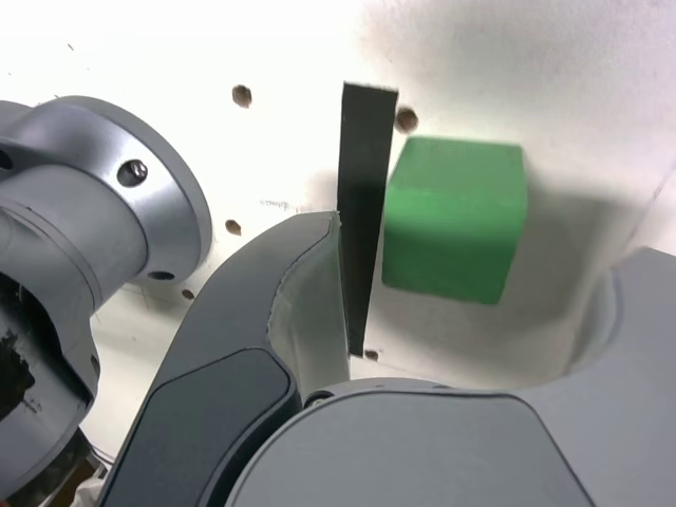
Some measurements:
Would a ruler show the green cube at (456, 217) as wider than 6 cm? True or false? false
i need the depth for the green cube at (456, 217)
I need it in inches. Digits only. 4.6
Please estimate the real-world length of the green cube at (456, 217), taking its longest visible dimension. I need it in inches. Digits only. 2.1
